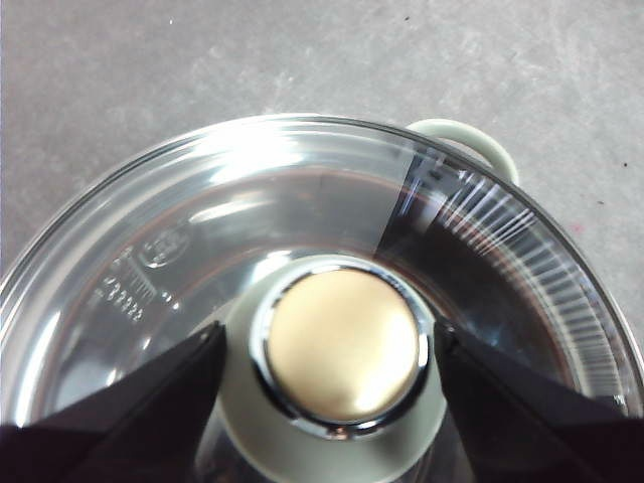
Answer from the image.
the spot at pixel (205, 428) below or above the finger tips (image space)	Below.
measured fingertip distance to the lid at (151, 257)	11.6 centimetres.
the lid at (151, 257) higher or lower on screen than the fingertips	Higher.
